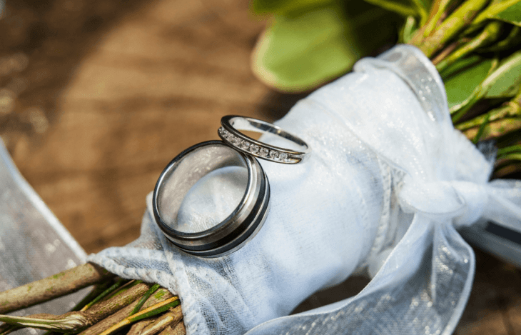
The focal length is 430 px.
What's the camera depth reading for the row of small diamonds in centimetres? ~8.4 cm
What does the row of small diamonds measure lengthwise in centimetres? ~1.5 cm
